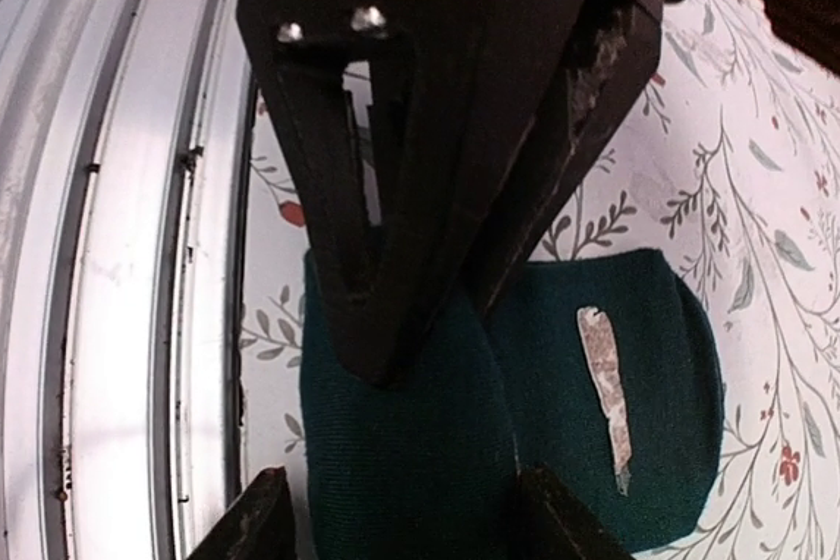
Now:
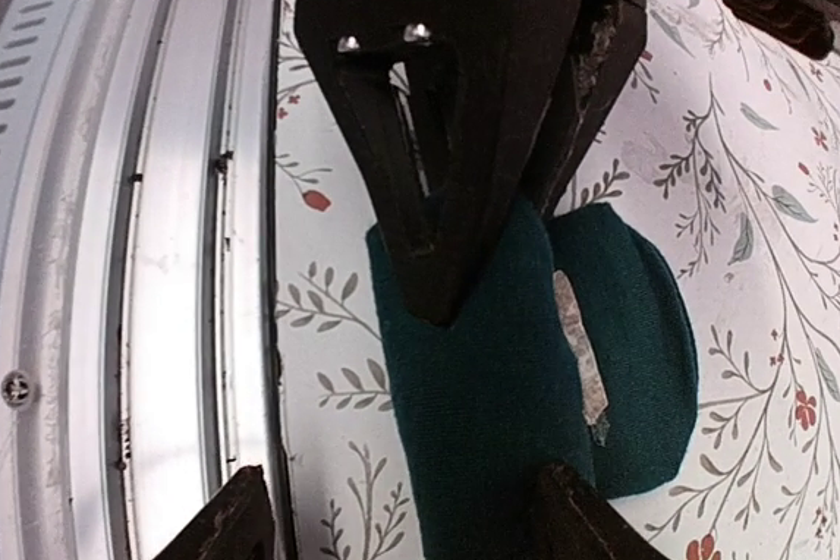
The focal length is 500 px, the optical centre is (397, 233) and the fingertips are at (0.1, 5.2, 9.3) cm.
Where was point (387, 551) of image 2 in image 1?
out of view
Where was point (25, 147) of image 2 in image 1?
out of view
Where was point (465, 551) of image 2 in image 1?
out of view
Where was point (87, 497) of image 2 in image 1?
[23, 531]
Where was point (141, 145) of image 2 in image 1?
[101, 131]
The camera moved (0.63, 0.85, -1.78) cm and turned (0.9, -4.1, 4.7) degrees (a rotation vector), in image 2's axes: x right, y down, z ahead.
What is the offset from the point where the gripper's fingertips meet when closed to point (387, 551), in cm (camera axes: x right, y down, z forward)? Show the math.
Same point in image 1: out of view, so can't triangulate
Estimated depth ≈ 11.1 cm
Right of the camera ≈ -0.2 cm
Down from the camera ≈ 8.2 cm
From the fingertips = (right, down, depth) - fingertips = (-0.2, 8.2, 11.1) - (0.1, 5.2, 9.3) = (-0.3, 3.0, 1.8) cm
Would the fingertips close on that exact spot? no
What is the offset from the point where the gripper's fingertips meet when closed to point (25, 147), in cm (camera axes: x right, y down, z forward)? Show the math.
Same point in image 1: out of view, so can't triangulate
Estimated depth ≈ 14.0 cm
Right of the camera ≈ -13.0 cm
Down from the camera ≈ -3.0 cm
From the fingertips = (right, down, depth) - fingertips = (-13.0, -3.0, 14.0) - (0.1, 5.2, 9.3) = (-13.1, -8.2, 4.7) cm
Would the fingertips close on that exact spot? no
